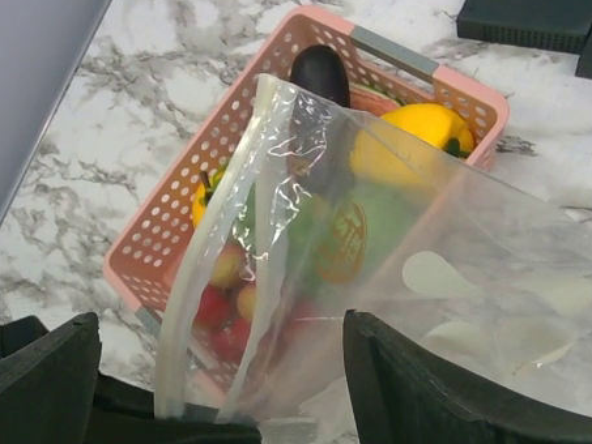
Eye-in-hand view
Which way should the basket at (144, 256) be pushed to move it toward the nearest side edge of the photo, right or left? left
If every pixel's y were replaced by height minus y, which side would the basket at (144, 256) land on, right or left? left
